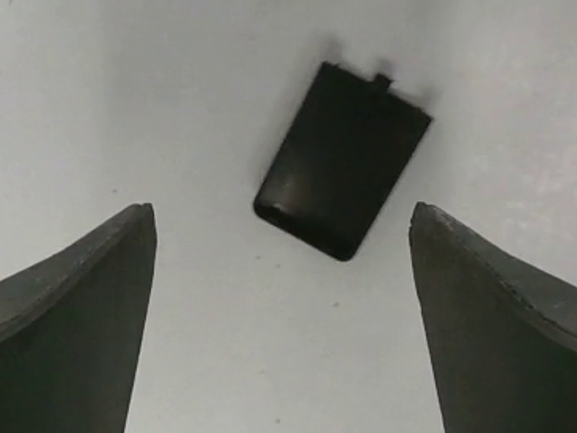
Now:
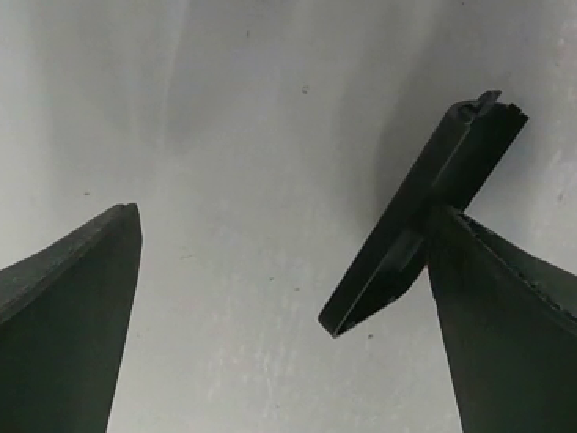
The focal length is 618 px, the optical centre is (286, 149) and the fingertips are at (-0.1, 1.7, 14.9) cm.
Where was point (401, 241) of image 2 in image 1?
[354, 215]
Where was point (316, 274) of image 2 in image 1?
[294, 252]
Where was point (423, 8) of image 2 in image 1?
[366, 43]
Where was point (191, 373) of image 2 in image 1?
[191, 346]
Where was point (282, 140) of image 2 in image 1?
[267, 145]
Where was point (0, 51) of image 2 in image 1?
[58, 79]
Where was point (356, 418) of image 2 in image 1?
[327, 380]
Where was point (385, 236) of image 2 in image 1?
[343, 212]
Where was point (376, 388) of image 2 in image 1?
[342, 351]
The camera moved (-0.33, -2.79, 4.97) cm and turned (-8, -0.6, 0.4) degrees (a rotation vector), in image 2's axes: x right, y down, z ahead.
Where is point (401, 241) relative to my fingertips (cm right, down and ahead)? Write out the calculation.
Match in image 1: (354, 215)
Lens distortion: small
Without the rotation = (354, 215) rotated by (8, 0.6, -0.4) degrees = (360, 128)
Disparity in y = 128 − 241 = -113 px
Pixels from centre = 128 − 149 = -21 px
Depth = (focal length × move down − pixels from centre × move ahead) / disparity = (618 × (-2.79) − (-21) × 4.97) / (-113) = (-1724.22 − (-104.37)) / (-113) = -1619.85 / (-113) = 14.3 cm
Right of the camera = (x − centre x) × depth / focal length = (401 − 286) × 14.3 / 618 = 2.7 cm
Down from the camera = (y − centre y) × depth / focal length = (241 − 149) × 14.3 / 618 = 2.1 cm
From the fingertips = (right, down, depth) − fingertips = (2.7, 2.1, 14.3) − (-0.1, 1.7, 14.9) = (2.8, 0.4, -0.6) cm
Between the fingers? maybe
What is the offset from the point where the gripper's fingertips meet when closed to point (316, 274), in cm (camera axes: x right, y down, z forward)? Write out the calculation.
Match in image 1: (294, 252)
Lens distortion: small
Without the rotation = (294, 252) rotated by (8, 0.6, -0.4) degrees = (301, 165)
Disparity in y = 165 − 274 = -109 px
Pixels from centre = 165 − 149 = 16 px
Depth = (focal length × move down − pixels from centre × move ahead) / disparity = (618 × (-2.79) − 16 × 4.97) / (-109) = (-1724.22 − 79.52) / (-109) = -1803.74 / (-109) = 16.5 cm
Right of the camera = (x − centre x) × depth / focal length = (316 − 286) × 16.5 / 618 = 0.8 cm
Down from the camera = (y − centre y) × depth / focal length = (274 − 149) × 16.5 / 618 = 3.3 cm
From the fingertips = (right, down, depth) − fingertips = (0.8, 3.3, 16.5) − (-0.1, 1.7, 14.9) = (0.9, 1.6, 1.6) cm
Between the fingers? no
